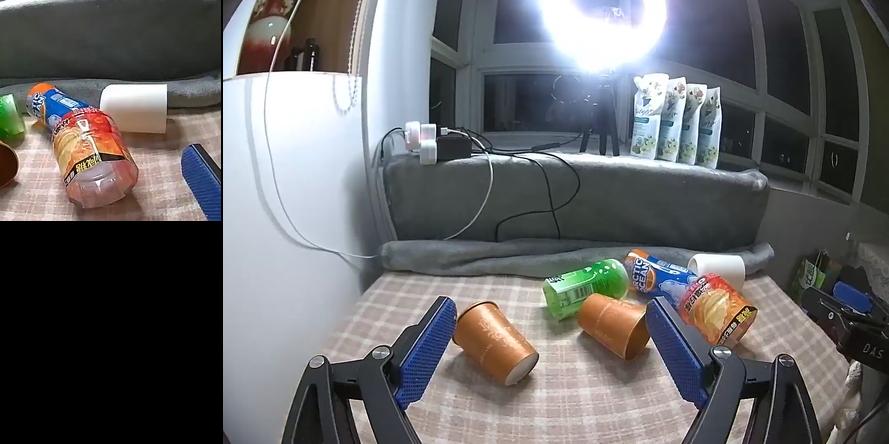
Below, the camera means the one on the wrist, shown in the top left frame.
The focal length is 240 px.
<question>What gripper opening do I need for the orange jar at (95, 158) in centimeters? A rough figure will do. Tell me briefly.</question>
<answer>From the image, the width of the orange jar at (95, 158) is estimated at 8 cm.</answer>
